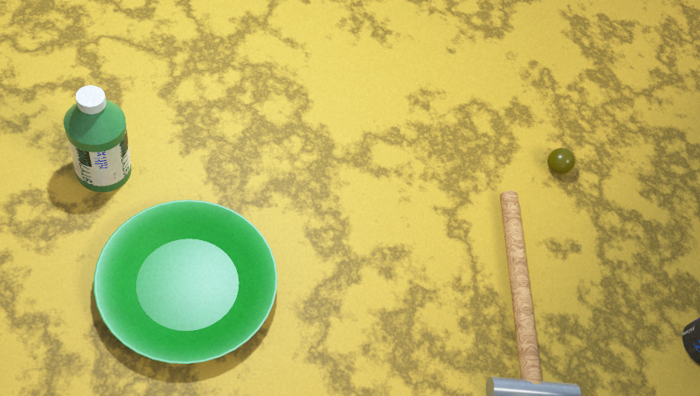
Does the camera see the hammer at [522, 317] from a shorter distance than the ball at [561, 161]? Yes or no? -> Yes.
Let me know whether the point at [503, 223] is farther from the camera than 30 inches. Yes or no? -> Yes.
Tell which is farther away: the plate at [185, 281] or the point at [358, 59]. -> The point at [358, 59].
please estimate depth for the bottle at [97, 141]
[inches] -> ~30.0 inches.
